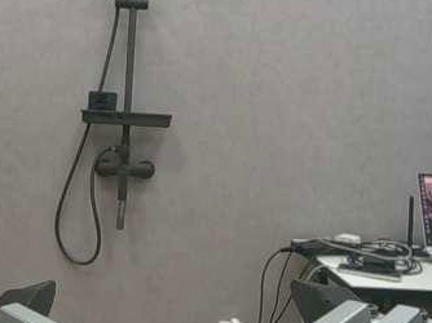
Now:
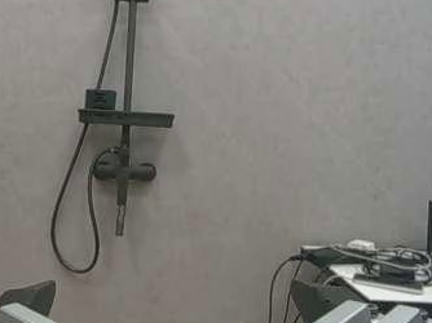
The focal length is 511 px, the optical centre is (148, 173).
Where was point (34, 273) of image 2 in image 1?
[39, 264]
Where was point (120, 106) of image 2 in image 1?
[121, 107]
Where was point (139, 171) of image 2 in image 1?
[138, 168]
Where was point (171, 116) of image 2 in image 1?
[169, 117]
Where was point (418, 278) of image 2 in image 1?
[398, 267]
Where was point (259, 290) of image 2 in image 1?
[252, 281]
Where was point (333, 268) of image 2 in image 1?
[319, 258]
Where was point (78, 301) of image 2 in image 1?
[80, 292]
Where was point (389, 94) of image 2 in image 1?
[375, 96]
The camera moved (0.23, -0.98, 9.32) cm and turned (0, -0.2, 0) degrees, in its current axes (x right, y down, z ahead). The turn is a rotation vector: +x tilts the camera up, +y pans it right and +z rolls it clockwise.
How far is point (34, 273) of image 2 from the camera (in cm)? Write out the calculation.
Match in image 1: (39, 264)
Lens distortion: small
Without the rotation = (39, 264) rotated by (0, 0.2, 0) degrees = (41, 264)
Disparity in y = 264 - 273 = -9 px, too small to triangulate
Depth by eye ~ 160.9 cm
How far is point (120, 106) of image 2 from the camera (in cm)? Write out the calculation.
Match in image 1: (121, 107)
Lens distortion: small
Without the rotation = (121, 107) rotated by (0, 0.2, 0) degrees = (123, 107)
Disparity in x = 123 - 120 = 3 px, too small to triangulate
Depth by eye ~ 154.5 cm
